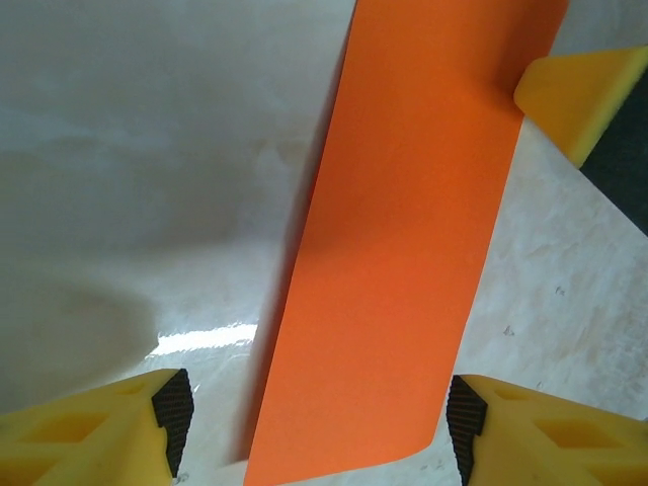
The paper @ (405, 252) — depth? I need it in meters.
0.146
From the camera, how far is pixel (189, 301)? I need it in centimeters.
10.5
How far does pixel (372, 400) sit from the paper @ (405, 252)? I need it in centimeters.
6.1
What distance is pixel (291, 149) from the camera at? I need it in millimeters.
110
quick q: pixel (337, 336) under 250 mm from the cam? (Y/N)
Y
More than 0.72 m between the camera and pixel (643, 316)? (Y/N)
N
